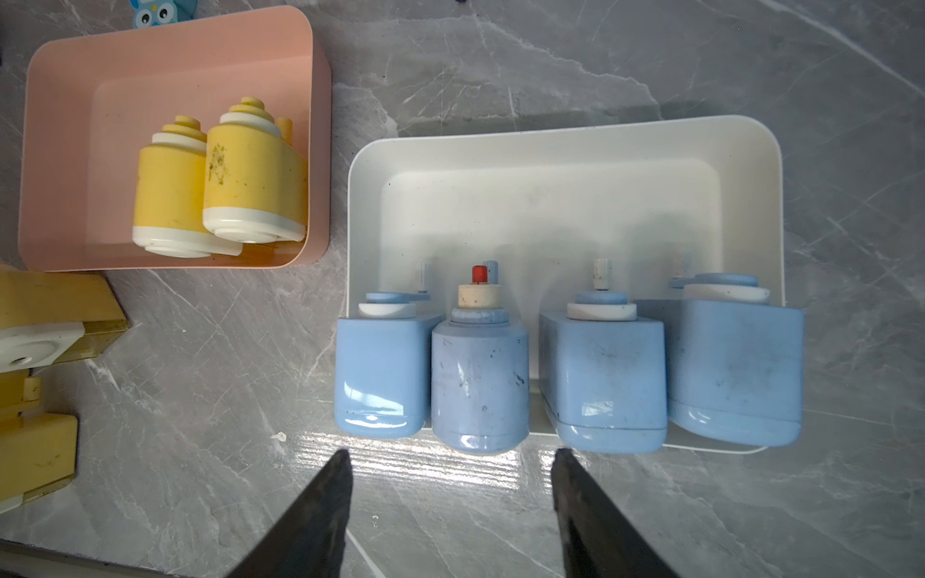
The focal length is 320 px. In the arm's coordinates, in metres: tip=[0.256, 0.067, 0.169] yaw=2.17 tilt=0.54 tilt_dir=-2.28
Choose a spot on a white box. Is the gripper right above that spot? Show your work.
White box: pixel (549, 166)
Going straight down, the gripper lands at: (476, 399)
Error right in the image ≈ 0.048 m
Error up in the image ≈ 0.143 m
Image right, in the arm's axes = (cos(yaw), sin(yaw)) = (cos(2.17), sin(2.17)) = (-0.564, 0.826)
Image up, in the arm's axes = (-sin(yaw), cos(yaw)) = (-0.826, -0.564)
Move = error right · image right + error up · image up = 0.048 · (-0.564, 0.826) + 0.143 · (-0.826, -0.564) = (-0.145, -0.041) m
Target = tip + move = (0.256, 0.067) + (-0.145, -0.041) = (0.111, 0.026) m
Length of the move = √((-0.145)² + (-0.041)²) = 0.151 m
Lined up (within 0.02 m)? 0.151 ≥ 0.02, so no
